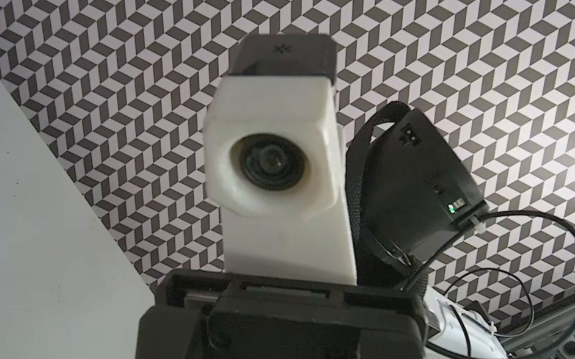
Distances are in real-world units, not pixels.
Operator: distance between pixel (128,231) and pixel (117,196)?
Robot: In the real scene, pixel (128,231) and pixel (117,196) are separated by 64 mm, point to point.
Operator: From where this photo was taken, how far away is pixel (65,217)?
Robot: Relative to the camera, pixel (65,217) sits at a depth of 621 mm.
Operator: Not the pixel distance, the real one: how far is pixel (255,85) from pixel (65,217)?
Robot: The direct distance between pixel (255,85) and pixel (65,217) works out to 621 mm.
Operator: Next, the distance between pixel (437,70) and pixel (51,52).
Robot: The vector from pixel (437,70) to pixel (51,52) has a length of 628 mm.
Operator: i need the depth for pixel (128,231)
Robot: The camera is separated from pixel (128,231) by 734 mm.
Operator: Is the camera more than 470 mm away from pixel (437,70)? Return a boolean.
Robot: True
